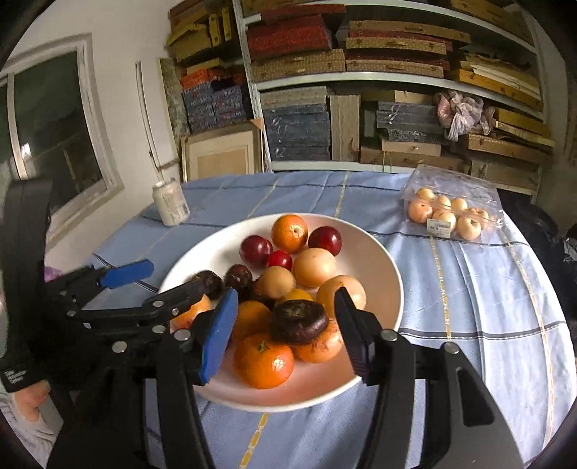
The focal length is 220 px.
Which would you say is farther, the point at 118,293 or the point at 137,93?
the point at 137,93

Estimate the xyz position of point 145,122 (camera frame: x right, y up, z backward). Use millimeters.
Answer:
(-924, 759, -1107)

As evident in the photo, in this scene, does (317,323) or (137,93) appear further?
(137,93)

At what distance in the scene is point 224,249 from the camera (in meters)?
0.30

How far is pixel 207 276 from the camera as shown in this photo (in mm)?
236

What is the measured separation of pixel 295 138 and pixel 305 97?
10.26 inches

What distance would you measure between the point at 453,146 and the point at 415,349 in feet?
4.30

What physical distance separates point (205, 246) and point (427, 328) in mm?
285

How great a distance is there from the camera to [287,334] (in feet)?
0.46

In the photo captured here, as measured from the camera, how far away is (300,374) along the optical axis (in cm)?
15.4

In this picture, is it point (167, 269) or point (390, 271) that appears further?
point (167, 269)

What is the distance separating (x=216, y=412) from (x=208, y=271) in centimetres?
15.6

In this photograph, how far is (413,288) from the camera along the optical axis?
21.5 centimetres

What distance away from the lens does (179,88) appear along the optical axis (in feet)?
4.07

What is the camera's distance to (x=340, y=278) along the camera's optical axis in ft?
0.63

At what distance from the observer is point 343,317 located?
0.298ft

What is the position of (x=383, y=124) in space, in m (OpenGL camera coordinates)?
(0.519, 0.596, -0.973)

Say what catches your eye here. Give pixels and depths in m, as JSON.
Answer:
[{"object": "dark fruit", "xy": [299, 321], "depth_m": 0.143}, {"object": "mandarin", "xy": [263, 361], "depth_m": 0.137}]
